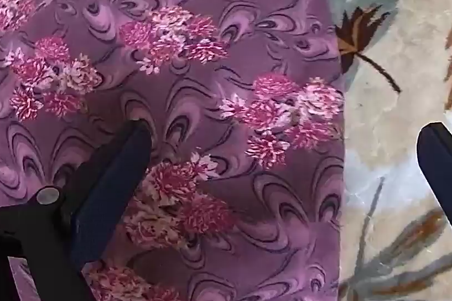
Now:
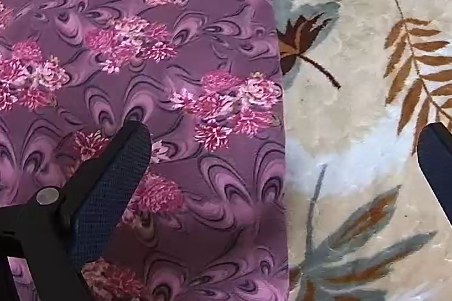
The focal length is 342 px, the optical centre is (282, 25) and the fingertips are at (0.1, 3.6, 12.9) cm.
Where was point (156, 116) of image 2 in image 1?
[203, 126]
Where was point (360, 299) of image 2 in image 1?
out of view
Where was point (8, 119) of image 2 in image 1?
[34, 129]
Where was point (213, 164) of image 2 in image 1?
[268, 182]
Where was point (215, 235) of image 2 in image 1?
[267, 256]
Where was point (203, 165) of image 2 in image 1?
[258, 183]
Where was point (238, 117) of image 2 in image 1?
[296, 130]
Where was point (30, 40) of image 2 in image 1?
[55, 35]
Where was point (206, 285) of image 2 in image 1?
out of view
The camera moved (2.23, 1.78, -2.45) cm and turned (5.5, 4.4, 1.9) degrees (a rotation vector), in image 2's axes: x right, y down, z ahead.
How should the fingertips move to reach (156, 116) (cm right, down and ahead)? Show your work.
Match in image 1: (203, 126)
Lens distortion: noticeable, but triangulation still works here
With the camera's turn undone = (203, 126) rotated by (-5.5, -4.4, -1.9) degrees = (176, 169)
Disparity in y = 169 - 116 = 53 px
Pixels from centre = 169 - 25 = 144 px
Depth = (focal length * move down - pixels from centre * move ahead) / disparity = (342 * 1.78 - 144 * (-2.45)) / 53 = (608.76 - (-352.8)) / 53 = 961.56 / 53 = 18.1 cm
Right of the camera: about -7.2 cm
Down from the camera: about 5.2 cm
Offset = (right, down, depth) - fingertips = (-7.2, 5.2, 18.1) - (0.1, 3.6, 12.9) = (-7.3, 1.6, 5.2) cm
Between the fingers? no
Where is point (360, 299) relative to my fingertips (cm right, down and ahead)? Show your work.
Match in image 1: out of view, so can't triangulate
Depth: about 16.3 cm
Right of the camera: about 5.0 cm
Down from the camera: about 17.6 cm
Offset = (right, down, depth) - fingertips = (5.0, 17.6, 16.3) - (0.1, 3.6, 12.9) = (4.9, 14.0, 3.4) cm
Between the fingers? no
